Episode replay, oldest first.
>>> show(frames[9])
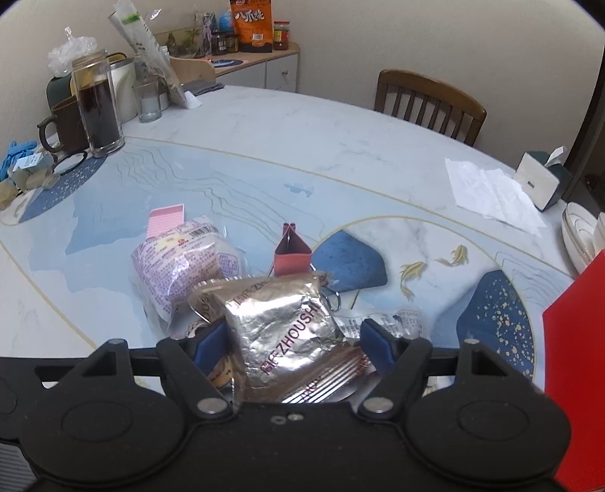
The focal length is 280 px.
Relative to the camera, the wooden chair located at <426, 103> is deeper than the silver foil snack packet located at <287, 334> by 790 millimetres.
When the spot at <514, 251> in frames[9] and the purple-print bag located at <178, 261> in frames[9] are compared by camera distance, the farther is the spot at <514, 251> in frames[9].
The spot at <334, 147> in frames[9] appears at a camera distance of 390 millimetres.
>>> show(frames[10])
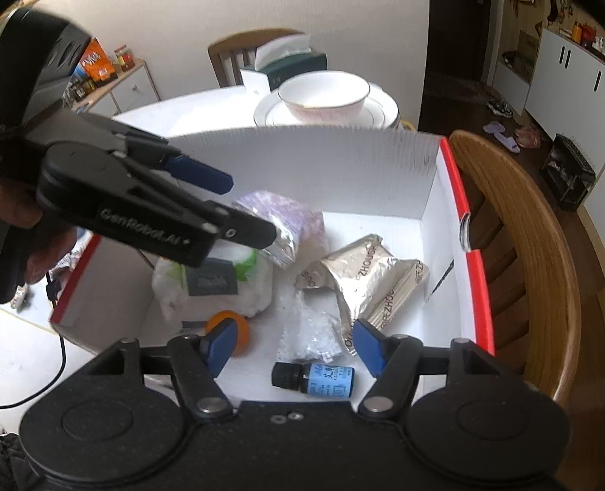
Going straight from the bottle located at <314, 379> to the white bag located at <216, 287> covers 103 millimetres.
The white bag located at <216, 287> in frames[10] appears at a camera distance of 216 millimetres.
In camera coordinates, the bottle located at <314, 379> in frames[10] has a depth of 186 millimetres.
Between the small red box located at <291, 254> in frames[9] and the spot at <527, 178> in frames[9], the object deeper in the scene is the spot at <527, 178> in frames[9].
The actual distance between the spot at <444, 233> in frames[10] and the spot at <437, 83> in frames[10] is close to 2655 millimetres.
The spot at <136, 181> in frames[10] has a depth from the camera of 103 millimetres.
